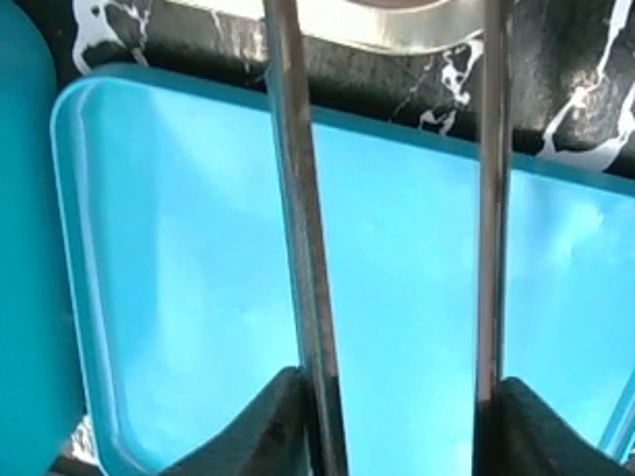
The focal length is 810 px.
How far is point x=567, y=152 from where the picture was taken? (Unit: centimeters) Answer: 20.8 cm
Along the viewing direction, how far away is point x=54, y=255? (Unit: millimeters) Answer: 271 mm
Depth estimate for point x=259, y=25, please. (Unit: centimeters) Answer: 21.6 cm
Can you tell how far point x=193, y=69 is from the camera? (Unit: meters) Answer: 0.229 m
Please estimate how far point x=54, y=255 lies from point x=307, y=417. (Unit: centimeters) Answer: 17.1 cm
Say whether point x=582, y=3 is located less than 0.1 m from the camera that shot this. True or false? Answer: False
